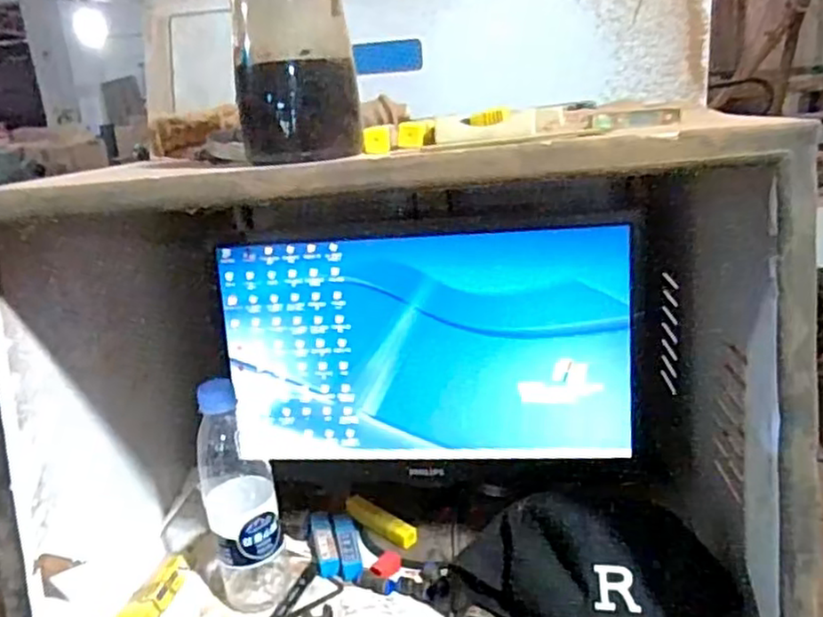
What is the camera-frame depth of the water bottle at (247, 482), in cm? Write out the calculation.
Edge pixels: (215, 378), (260, 611)
Real span across the line of sight ≈ 22.0 cm
Span in pixels = √((260 - 215)² + (611 - 378)²) = 237 px
Focal length ≈ 680 px
Distance from the camera = focal length · real span / span in pixels = 680 · 22.0 / 237 = 63.1 cm
